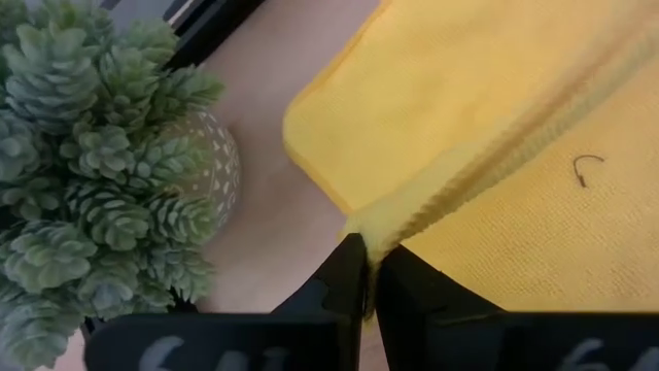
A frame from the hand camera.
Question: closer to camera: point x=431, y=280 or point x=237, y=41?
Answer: point x=431, y=280

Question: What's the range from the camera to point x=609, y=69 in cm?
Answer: 14.4cm

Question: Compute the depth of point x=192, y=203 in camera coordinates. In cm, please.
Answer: 12.6cm

